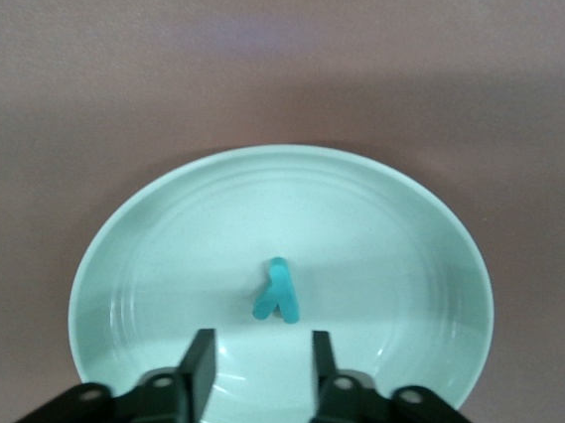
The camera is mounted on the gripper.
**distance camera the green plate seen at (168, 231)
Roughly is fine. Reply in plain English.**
Approximately 18 cm.

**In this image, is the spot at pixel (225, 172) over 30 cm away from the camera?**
no

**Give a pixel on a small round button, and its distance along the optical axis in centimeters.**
I can't see the small round button here.

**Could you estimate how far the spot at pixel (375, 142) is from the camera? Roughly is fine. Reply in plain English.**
Around 17 cm.

